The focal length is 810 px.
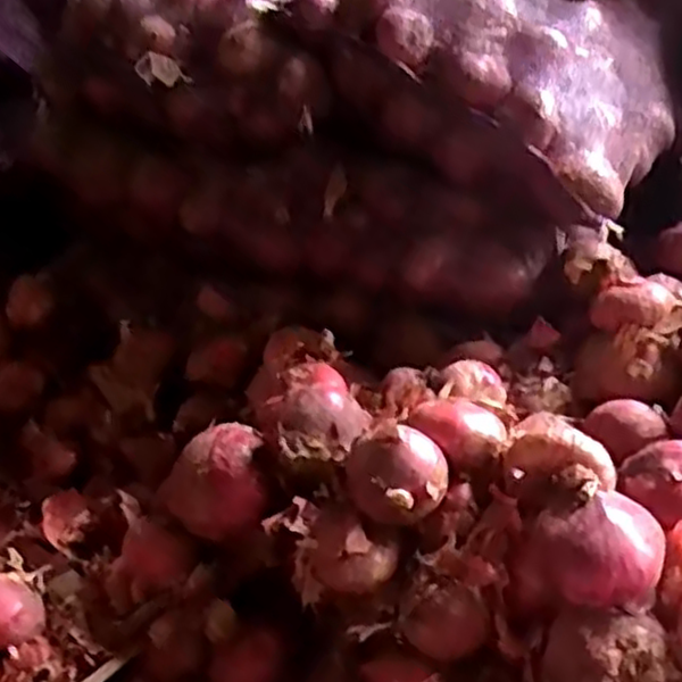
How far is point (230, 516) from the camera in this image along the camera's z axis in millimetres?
753

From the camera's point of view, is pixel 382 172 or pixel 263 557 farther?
pixel 382 172

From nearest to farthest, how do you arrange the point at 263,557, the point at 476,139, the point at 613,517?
the point at 613,517
the point at 263,557
the point at 476,139

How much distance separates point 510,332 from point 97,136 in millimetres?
584

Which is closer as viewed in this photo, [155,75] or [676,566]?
[676,566]

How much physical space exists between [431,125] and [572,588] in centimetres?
53.3

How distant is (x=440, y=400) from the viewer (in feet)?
2.574

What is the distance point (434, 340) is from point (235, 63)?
1.303ft

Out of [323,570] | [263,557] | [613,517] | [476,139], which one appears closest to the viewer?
[613,517]

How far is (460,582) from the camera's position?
68.7cm

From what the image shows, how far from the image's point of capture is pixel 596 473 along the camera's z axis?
26.76 inches

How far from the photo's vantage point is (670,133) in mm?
1002

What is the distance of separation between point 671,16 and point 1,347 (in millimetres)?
1006

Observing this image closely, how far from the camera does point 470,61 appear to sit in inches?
35.09

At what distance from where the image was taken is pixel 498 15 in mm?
905

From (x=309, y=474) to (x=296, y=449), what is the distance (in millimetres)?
43

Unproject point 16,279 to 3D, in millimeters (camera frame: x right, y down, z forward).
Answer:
(-475, -91, 1164)

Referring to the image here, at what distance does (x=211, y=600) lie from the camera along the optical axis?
30.37 inches

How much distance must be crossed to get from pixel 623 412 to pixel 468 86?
0.381 metres

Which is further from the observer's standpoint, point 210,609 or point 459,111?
point 459,111

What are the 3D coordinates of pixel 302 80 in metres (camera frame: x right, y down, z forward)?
(-0.044, -0.295, 0.921)

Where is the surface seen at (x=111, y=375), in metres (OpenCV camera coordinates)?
(-0.300, 0.046, 1.050)

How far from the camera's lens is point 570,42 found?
929 mm
